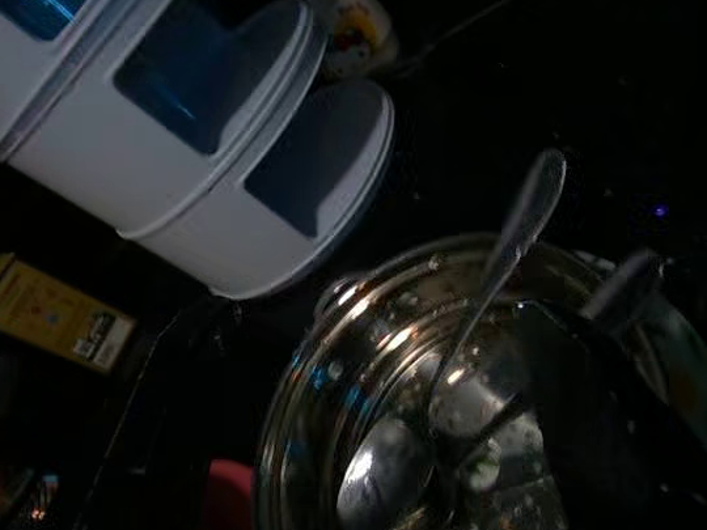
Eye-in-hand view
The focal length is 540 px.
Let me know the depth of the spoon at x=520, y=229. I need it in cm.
21.4 cm
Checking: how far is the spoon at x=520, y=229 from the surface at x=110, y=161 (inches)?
10.1 in
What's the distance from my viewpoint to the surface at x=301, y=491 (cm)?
26.8 cm
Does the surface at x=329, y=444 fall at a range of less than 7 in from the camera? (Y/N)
N
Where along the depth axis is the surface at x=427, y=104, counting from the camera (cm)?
44.3 cm
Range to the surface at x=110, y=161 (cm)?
33.4 cm
